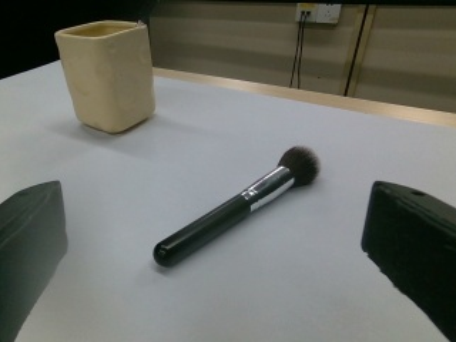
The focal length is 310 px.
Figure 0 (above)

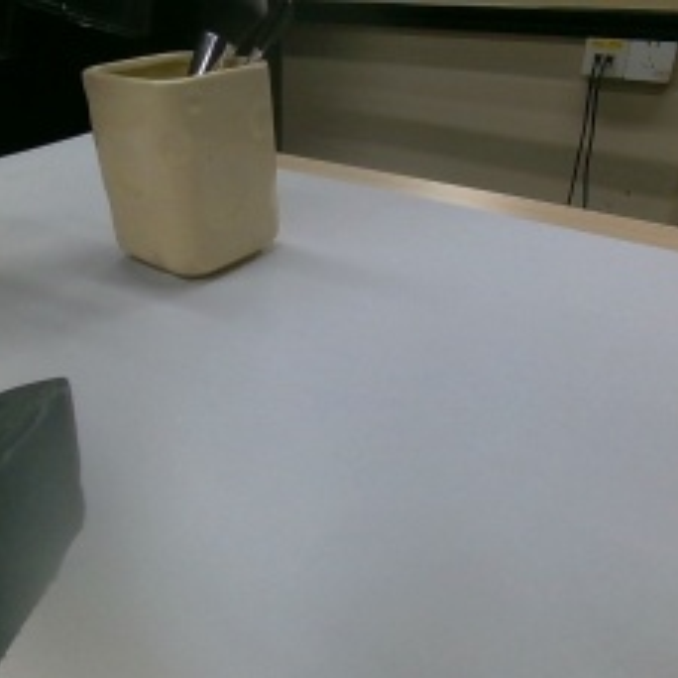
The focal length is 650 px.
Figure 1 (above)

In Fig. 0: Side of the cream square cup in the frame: left.
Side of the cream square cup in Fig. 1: left.
